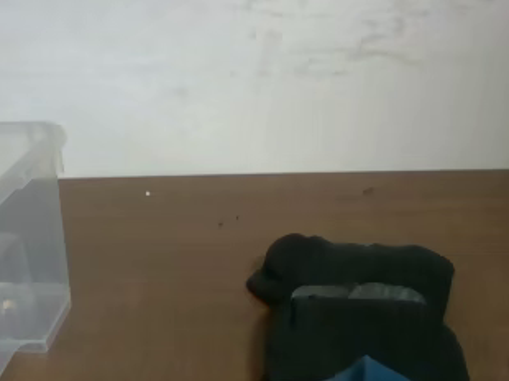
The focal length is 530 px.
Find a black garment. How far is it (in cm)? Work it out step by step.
Pixel: (307, 261)
Endpoints: (261, 267), (451, 285)
Apparent size = √((451 - 261)² + (285 - 267)²) = 191 px
Real size ≈ 13.9 cm
Distance = focal length · real size / apparent size = 530 · 13.9 / 191 = 38.6 cm
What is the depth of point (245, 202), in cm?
56.4
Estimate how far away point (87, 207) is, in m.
0.567
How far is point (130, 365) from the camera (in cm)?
35.8
